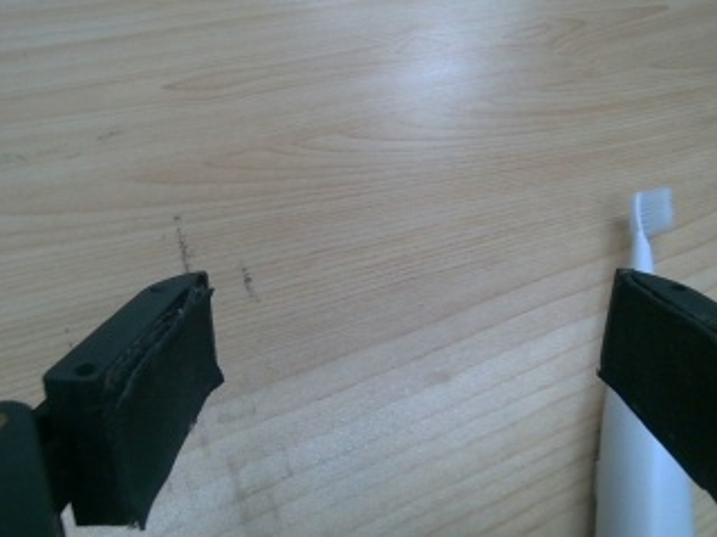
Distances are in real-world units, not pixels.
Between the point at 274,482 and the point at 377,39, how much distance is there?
23.5 cm

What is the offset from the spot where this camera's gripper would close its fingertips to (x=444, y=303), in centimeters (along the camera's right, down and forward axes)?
(2.4, 0.6, 7.5)

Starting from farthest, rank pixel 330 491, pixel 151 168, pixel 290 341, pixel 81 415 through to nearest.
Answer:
pixel 151 168
pixel 290 341
pixel 330 491
pixel 81 415

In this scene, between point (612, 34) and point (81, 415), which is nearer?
point (81, 415)

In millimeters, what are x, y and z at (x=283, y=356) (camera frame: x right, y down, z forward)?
(-26, 31, 172)

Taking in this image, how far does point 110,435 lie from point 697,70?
35.5cm

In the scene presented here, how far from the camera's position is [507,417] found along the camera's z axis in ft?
0.549

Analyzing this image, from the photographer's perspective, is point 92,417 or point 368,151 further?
point 368,151

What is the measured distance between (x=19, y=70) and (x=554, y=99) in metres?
0.272

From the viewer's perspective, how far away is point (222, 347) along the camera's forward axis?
0.171 metres

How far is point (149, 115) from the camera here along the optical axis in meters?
0.226

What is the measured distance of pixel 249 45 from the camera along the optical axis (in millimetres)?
260

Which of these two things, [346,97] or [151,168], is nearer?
[151,168]

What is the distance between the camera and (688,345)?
76 millimetres

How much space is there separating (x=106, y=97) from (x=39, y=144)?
38 mm

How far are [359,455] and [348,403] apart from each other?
1.7 centimetres

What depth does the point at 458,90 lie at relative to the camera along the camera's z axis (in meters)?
0.258

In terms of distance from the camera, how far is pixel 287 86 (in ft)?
0.808

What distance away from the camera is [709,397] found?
0.073m

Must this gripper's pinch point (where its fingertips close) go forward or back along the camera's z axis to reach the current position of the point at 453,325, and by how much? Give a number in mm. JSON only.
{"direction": "forward", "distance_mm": 71}

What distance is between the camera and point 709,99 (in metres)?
0.275

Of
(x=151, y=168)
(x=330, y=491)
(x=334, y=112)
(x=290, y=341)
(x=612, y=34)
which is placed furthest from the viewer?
(x=612, y=34)

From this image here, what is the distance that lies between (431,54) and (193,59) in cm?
12.8

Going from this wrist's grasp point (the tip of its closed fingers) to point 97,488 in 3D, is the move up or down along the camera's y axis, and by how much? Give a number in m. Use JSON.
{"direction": "down", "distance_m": 0.023}

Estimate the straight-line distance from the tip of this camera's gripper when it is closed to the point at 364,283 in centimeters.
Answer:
7.7

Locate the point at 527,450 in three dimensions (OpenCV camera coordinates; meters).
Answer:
(0.056, 0.061, 0.162)

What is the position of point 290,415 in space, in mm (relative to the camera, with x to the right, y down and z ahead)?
(-23, 49, 161)
